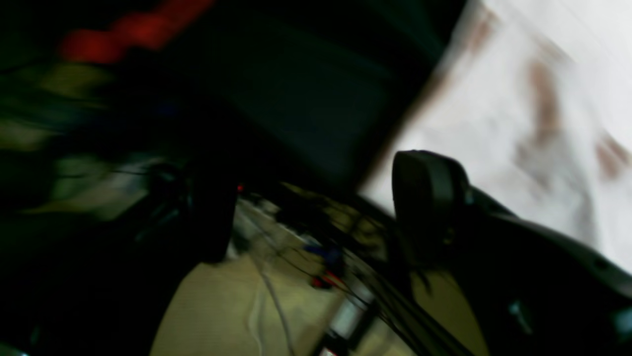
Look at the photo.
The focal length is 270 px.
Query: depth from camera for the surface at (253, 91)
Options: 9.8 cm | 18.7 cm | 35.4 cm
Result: 18.7 cm
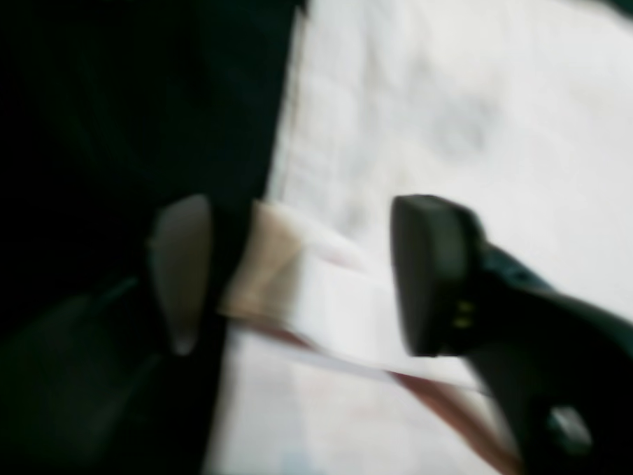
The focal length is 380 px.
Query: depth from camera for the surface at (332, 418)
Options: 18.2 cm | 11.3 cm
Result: 18.2 cm
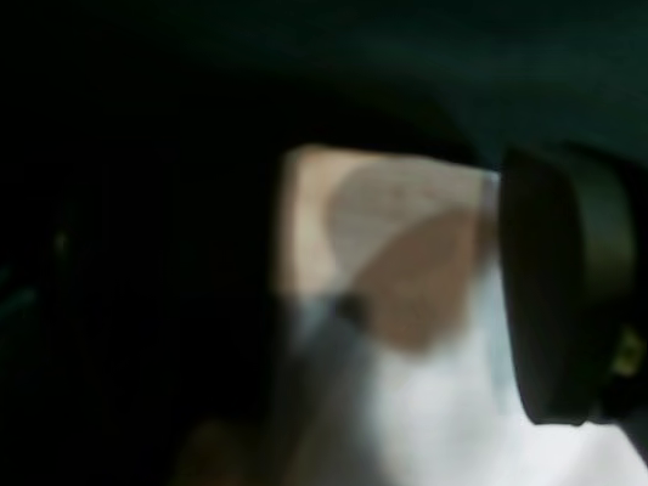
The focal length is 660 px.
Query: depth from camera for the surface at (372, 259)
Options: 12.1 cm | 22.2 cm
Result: 12.1 cm
